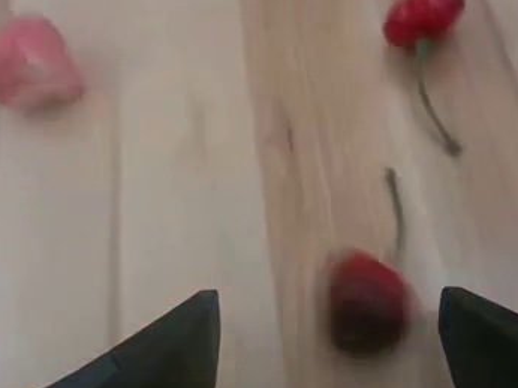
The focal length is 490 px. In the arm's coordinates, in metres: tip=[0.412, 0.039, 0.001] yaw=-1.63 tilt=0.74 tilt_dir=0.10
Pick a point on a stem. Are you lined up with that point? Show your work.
Stem: pixel (424, 45)
Going straight down, the gripper lands at: (334, 319)
Gap right in the picture ≈ 0.029 m
Gap up in the picture ≈ 0.077 m
Picture right, in the arm's axes = (cos(yaw), sin(yaw)) = (cos(-1.63), sin(-1.63)) = (-0.059, -0.998)
Picture up, in the arm's axes = (-sin(yaw), cos(yaw)) = (0.998, -0.059)
Move = gap right · picture right + gap up · picture up = 0.029 · (-0.059, -0.998) + 0.077 · (0.998, -0.059) = (0.075, -0.033) m
Goal = tip + move = (0.412, 0.039) + (0.075, -0.033) = (0.487, 0.006) m
Length of the move = √(0.075² + (-0.033)²) = 0.082 m
Lined up (within 0.02 m)? 0.082 ≥ 0.02, so no
